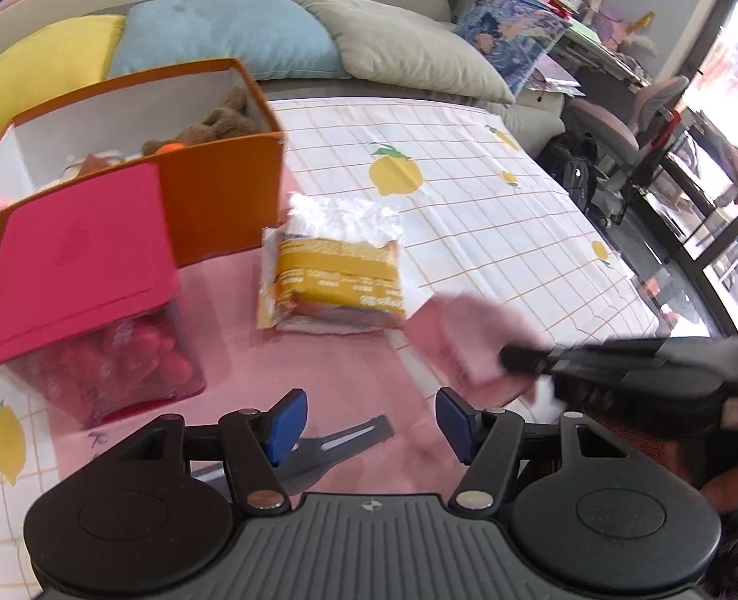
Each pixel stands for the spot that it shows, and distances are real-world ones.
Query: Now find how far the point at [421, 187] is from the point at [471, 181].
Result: 9 cm
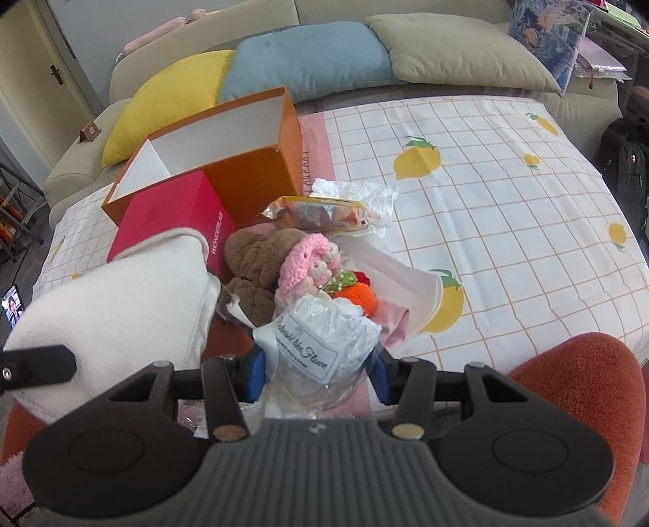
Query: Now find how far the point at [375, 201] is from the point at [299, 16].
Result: 107 cm
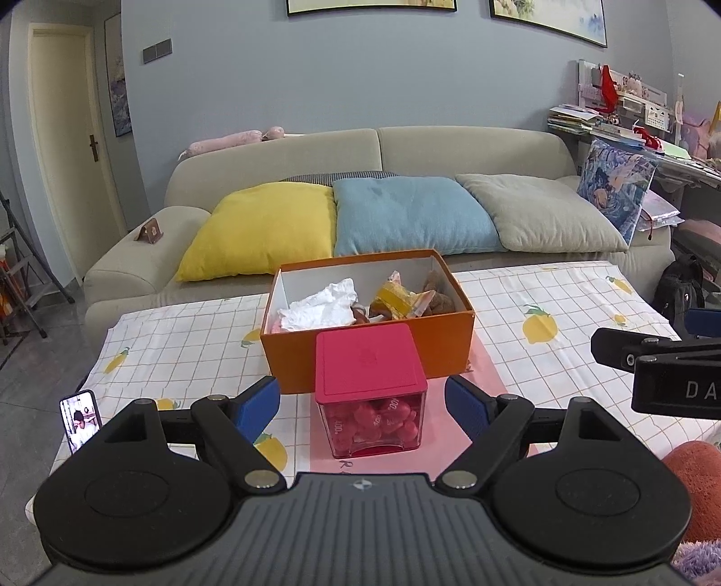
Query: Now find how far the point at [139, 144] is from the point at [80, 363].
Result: 113 cm
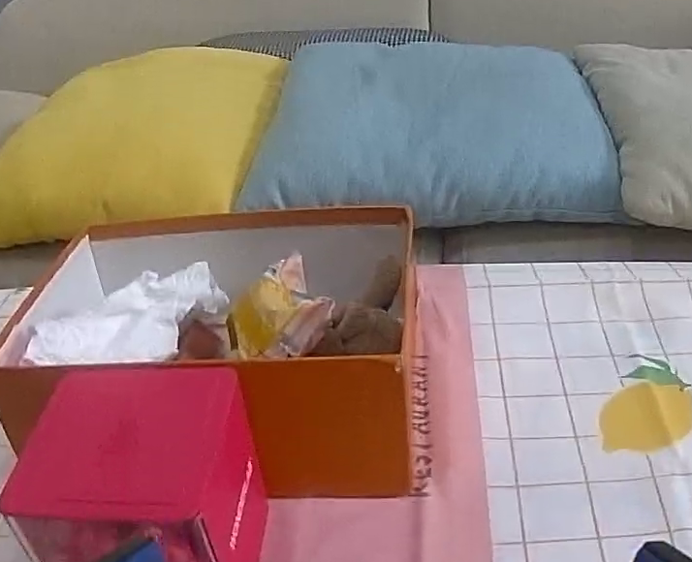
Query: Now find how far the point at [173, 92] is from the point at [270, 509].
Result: 62 cm
